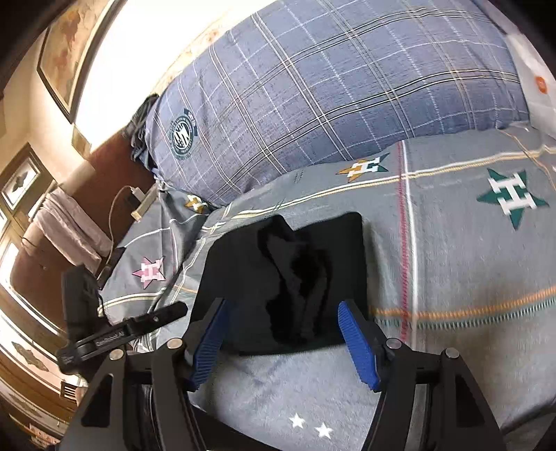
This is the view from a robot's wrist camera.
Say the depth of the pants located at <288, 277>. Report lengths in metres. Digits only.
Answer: 0.191
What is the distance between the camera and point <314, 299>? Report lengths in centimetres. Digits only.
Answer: 17.5
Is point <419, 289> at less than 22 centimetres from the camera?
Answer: yes
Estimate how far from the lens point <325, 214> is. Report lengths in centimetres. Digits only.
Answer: 30.8
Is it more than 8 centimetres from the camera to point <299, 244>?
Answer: yes
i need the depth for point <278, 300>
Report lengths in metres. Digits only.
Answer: 0.183
